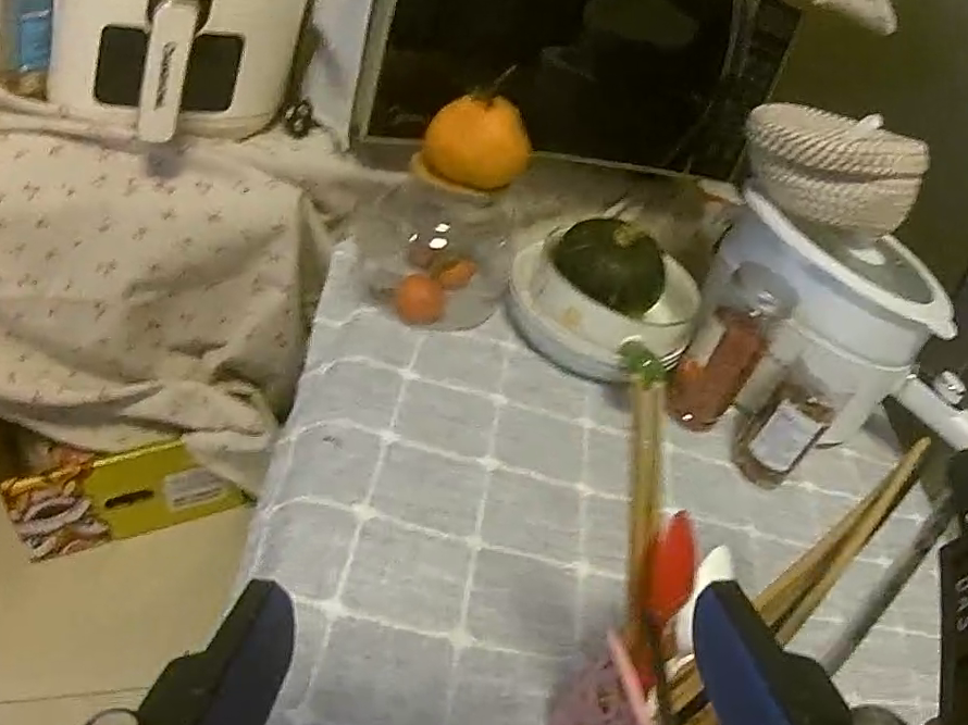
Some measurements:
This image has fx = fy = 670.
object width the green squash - 0.098 m
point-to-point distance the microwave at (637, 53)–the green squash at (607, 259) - 0.218 m
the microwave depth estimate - 0.555 m
